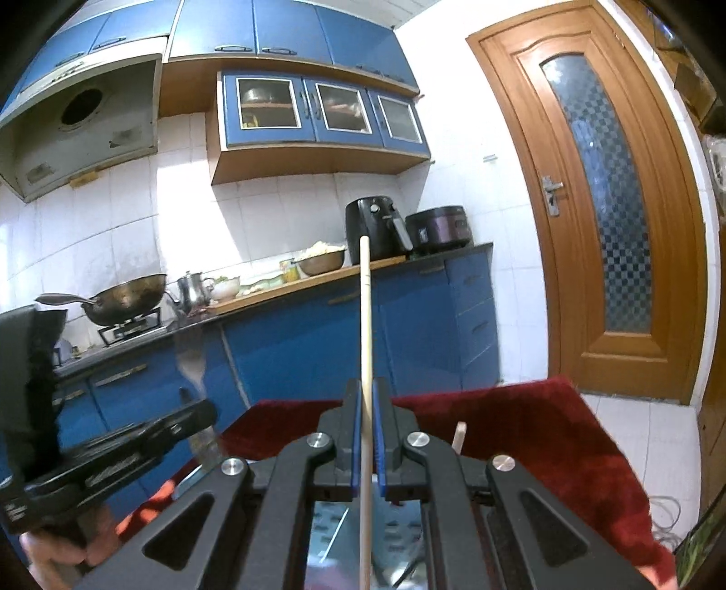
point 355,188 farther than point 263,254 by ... 275 millimetres
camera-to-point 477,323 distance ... 1236 millimetres
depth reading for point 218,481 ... 59 millimetres
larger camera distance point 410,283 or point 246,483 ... point 410,283
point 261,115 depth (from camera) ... 789 millimetres
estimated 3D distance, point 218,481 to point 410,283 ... 929 millimetres
